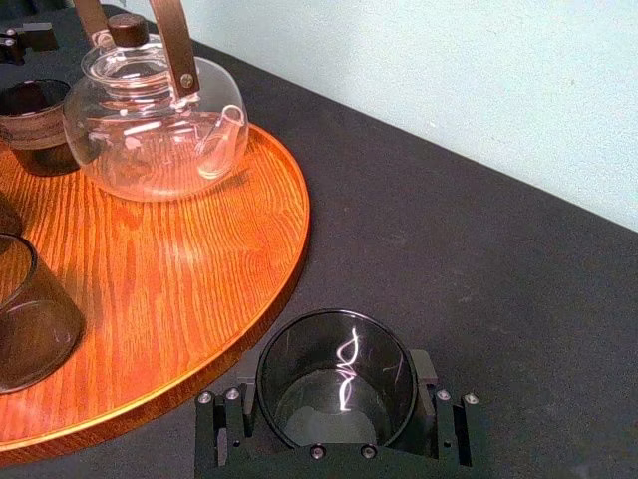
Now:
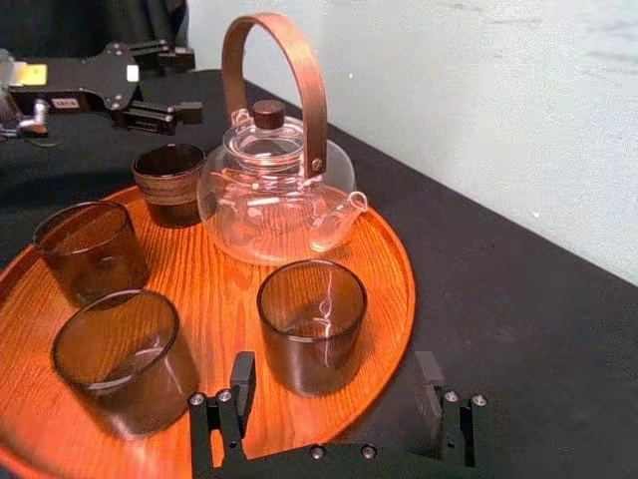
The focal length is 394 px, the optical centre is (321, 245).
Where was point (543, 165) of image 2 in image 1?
[432, 70]
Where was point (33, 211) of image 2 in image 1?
out of view
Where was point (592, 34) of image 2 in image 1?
out of view
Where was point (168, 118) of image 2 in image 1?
[9, 42]
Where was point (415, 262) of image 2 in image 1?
[314, 182]
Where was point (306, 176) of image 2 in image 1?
[177, 95]
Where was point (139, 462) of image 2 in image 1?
[19, 413]
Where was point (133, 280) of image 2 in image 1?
[1, 233]
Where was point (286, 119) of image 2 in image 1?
[152, 37]
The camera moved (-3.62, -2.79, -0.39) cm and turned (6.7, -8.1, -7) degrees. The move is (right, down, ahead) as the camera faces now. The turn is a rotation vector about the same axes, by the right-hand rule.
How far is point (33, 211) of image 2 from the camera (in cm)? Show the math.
In image 1: out of view, so can't triangulate
Depth ≈ 41.5 cm
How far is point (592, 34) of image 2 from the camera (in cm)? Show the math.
In image 1: out of view, so can't triangulate
Depth ≈ 29.2 cm
